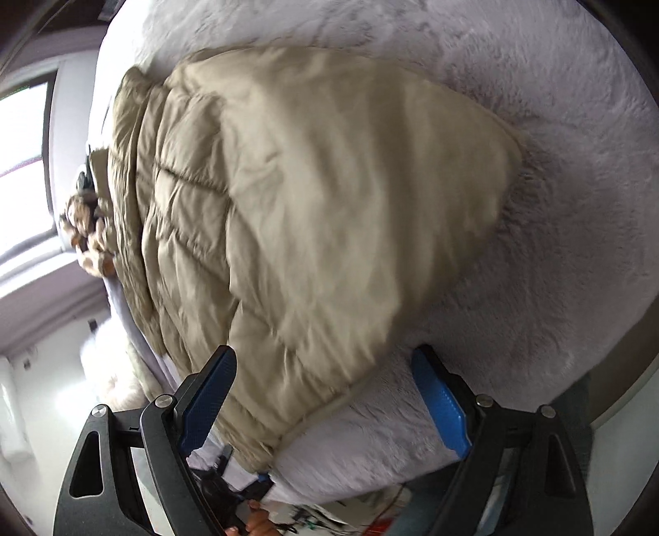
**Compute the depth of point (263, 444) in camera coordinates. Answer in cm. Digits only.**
21.6

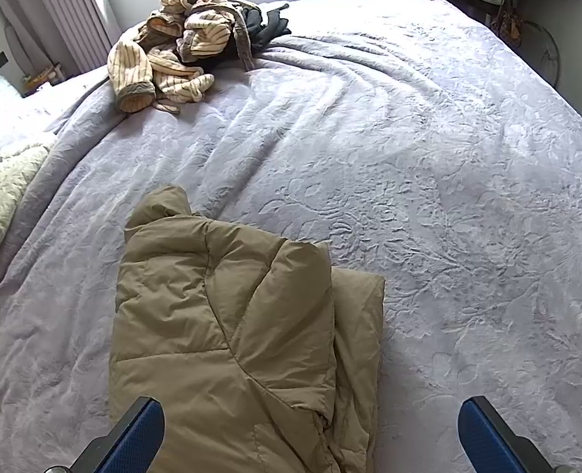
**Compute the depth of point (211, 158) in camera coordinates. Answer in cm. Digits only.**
64.5

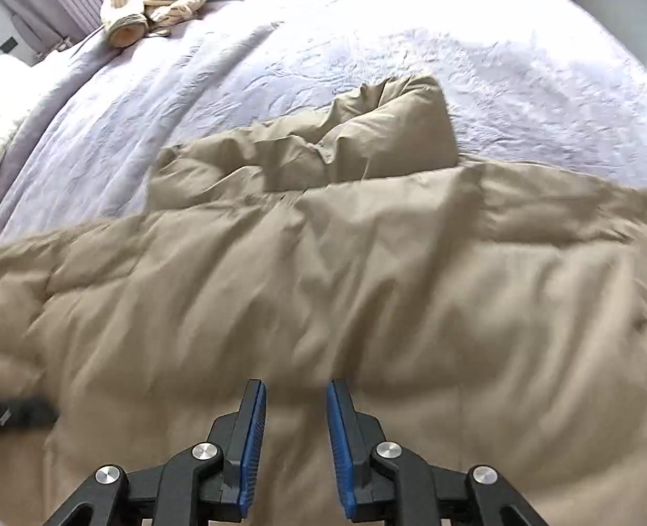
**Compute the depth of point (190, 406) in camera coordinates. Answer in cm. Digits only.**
14.9

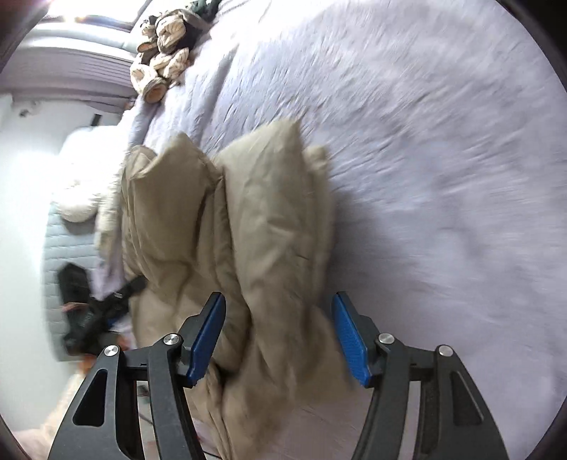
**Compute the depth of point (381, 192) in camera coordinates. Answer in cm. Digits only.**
16.3

